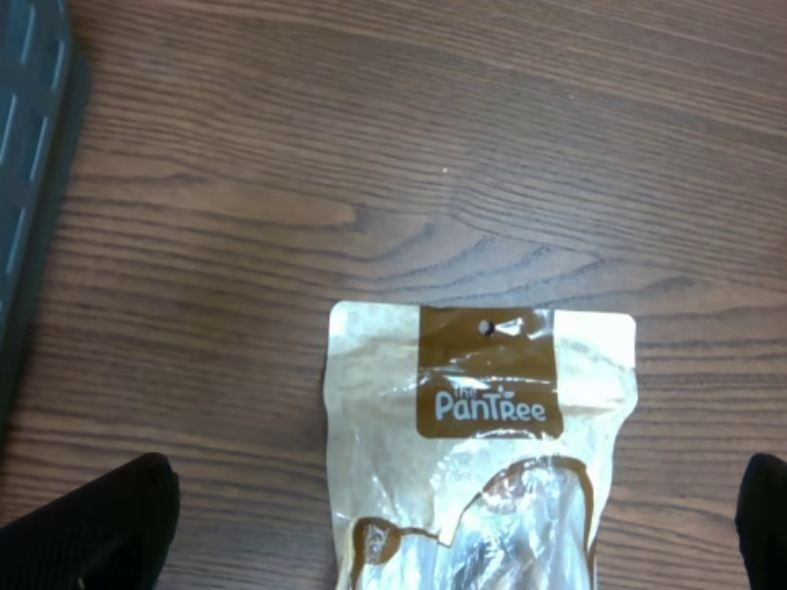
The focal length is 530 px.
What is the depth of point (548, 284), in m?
0.280
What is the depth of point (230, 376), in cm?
25.4
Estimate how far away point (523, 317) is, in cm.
27.6
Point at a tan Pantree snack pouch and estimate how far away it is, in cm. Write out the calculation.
Pixel: (482, 395)
Edge pixels: (328, 445), (612, 445)
Span in the image = 612 - 328 = 284 px
True span: about 14.0 cm
Distance = focal length * true span / span in the image = 530 * 14.0 / 284 = 26.1 cm
